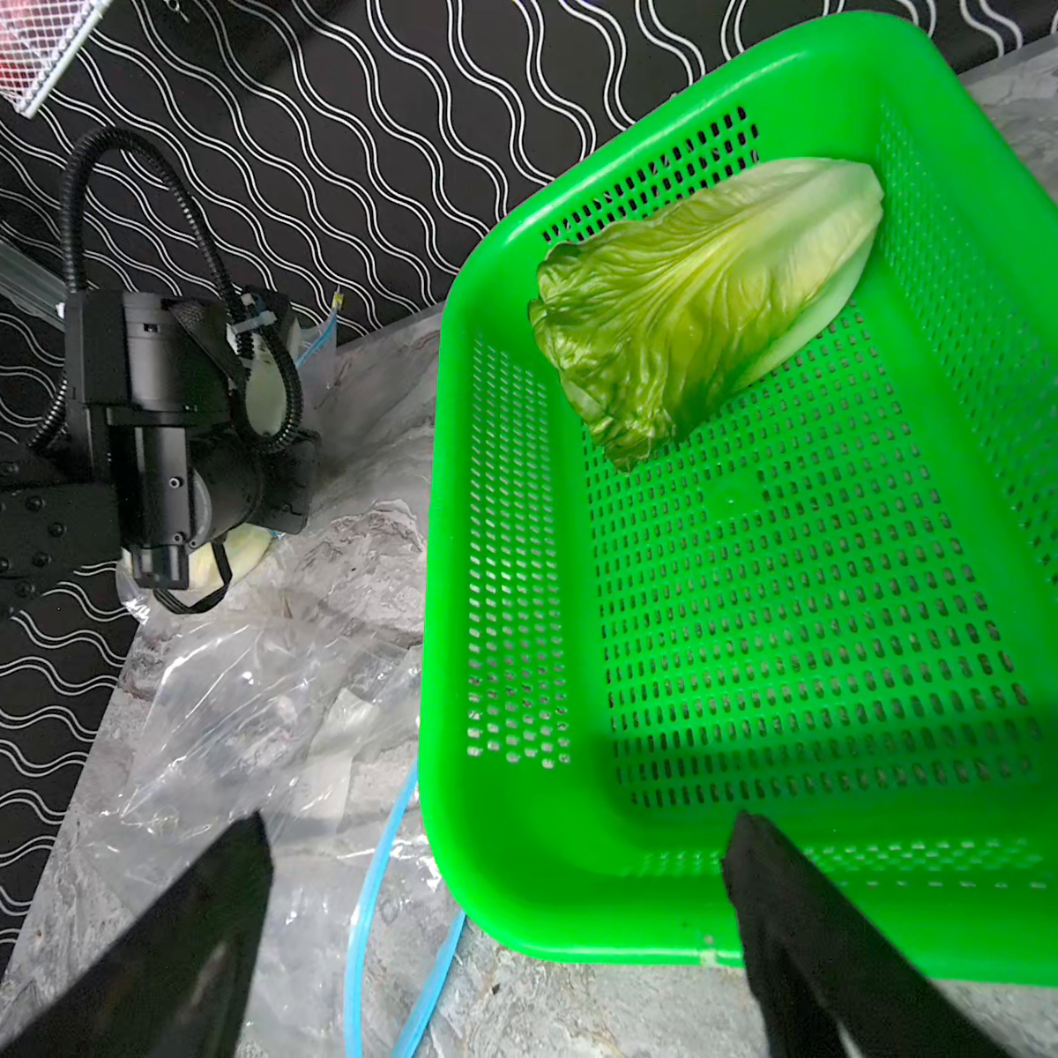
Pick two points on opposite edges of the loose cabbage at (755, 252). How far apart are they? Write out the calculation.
Actual span ≈ 17.2 cm
Opposite edges: (560, 380), (876, 173)
Span in pixels = sqrt((876 - 560)^2 + (380 - 173)^2) = 378 px
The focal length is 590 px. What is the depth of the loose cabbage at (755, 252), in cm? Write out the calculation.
Distance from the camera = focal length * actual span / span in pixels = 590 * 17.2 / 378 = 26.8 cm
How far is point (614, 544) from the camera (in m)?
0.344
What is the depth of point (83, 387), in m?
0.267
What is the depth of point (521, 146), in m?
0.466
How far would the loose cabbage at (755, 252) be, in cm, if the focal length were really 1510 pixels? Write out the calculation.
Distance from the camera = focal length * actual span / span in pixels = 1510 * 17.2 / 378 = 68.7 cm
